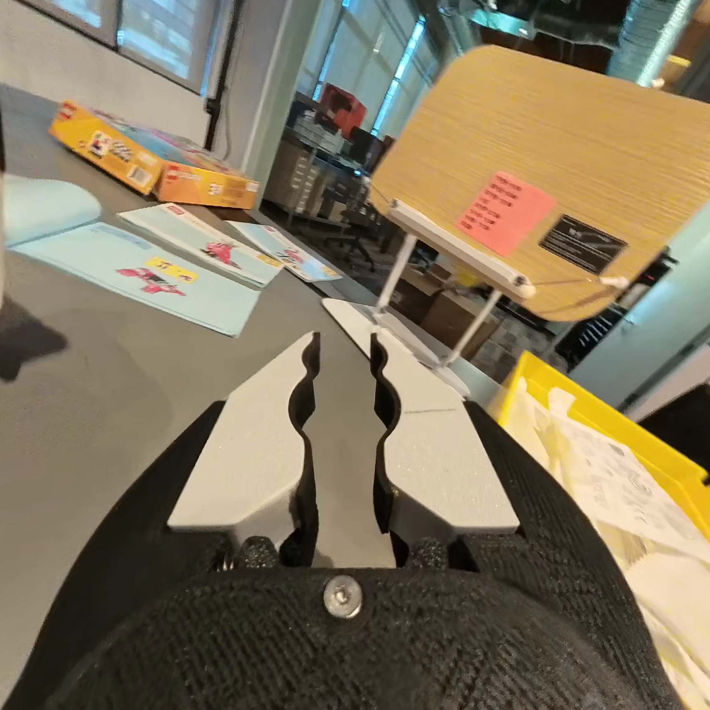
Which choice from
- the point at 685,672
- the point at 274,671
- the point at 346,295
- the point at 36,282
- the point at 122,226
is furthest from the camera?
the point at 346,295

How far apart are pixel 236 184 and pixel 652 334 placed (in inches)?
176.27

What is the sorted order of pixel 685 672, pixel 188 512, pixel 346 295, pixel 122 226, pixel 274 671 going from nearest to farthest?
pixel 274 671, pixel 188 512, pixel 685 672, pixel 122 226, pixel 346 295

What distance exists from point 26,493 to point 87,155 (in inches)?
22.20

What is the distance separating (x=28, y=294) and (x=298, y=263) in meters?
0.397

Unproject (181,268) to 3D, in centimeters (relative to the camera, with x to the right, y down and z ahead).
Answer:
(-20.3, -9.9, 38.4)

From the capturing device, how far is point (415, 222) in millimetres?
422

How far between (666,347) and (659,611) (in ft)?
14.182

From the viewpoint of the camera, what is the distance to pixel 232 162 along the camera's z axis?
3.308 meters

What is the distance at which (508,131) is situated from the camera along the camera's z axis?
408mm

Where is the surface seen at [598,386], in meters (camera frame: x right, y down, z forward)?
(2.789, 0.363, 3.885)

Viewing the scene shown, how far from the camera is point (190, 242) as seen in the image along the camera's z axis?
0.453 meters

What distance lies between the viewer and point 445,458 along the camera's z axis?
3.04 inches

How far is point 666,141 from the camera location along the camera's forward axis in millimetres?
338

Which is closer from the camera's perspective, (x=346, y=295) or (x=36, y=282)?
(x=36, y=282)

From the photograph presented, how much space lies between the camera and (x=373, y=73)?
4.542 metres

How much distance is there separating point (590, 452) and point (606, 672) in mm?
257

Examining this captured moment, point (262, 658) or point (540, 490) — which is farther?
point (540, 490)

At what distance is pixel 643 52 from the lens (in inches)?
123.25

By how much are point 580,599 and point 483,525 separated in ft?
0.055

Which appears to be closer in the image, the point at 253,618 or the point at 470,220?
the point at 253,618

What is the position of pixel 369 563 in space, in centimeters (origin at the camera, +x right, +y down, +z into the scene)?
(0.9, 13.0, 20.2)

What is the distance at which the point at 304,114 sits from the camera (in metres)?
3.504
